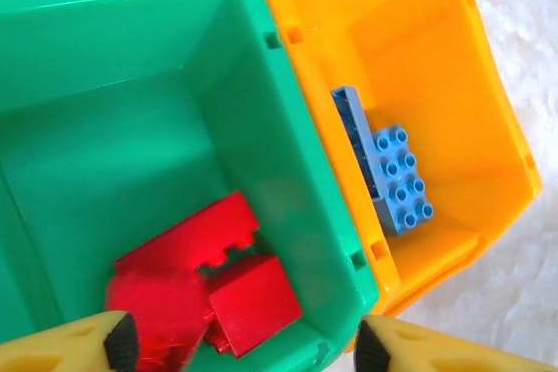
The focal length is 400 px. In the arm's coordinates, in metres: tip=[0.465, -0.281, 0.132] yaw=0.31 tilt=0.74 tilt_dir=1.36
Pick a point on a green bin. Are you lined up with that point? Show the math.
Green bin: at (79, 77)
Spot straight below the gripper: (169, 300)
Error right in the picture ≈ -0.041 m
Error up in the picture ≈ 0.096 m
Picture right, in the arm's axes = (cos(yaw), sin(yaw)) = (cos(0.31), sin(0.31)) = (0.952, 0.305)
Picture up, in the arm's axes = (-sin(yaw), cos(yaw)) = (-0.305, 0.952)
Move = error right × picture right + error up × picture up = -0.041 × (0.952, 0.305) + 0.096 × (-0.305, 0.952) = (-0.068, 0.079) m
New position = tip + move = (0.465, -0.281) + (-0.068, 0.079) = (0.397, -0.202) m
Length of the move = √((-0.068)² + 0.079²) = 0.104 m
Lined up (within 0.02 m)? 0.104 ≥ 0.02, so no
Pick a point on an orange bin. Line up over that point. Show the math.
Orange bin: at (489, 127)
Spot straight below the gripper: (169, 300)
Error right in the picture ≈ 0.159 m
Error up in the picture ≈ 0.086 m
Picture right, in the arm's axes = (cos(yaw), sin(yaw)) = (cos(0.31), sin(0.31)) = (0.952, 0.305)
Picture up, in the arm's axes = (-sin(yaw), cos(yaw)) = (-0.305, 0.952)
Move = error right × picture right + error up × picture up = 0.159 × (0.952, 0.305) + 0.086 × (-0.305, 0.952) = (0.125, 0.130) m
New position = tip + move = (0.465, -0.281) + (0.125, 0.130) = (0.590, -0.151) m
Length of the move = √(0.125² + 0.130²) = 0.180 m
Lined up before the move (within 0.02 m)? 0.180 ≥ 0.02, so no
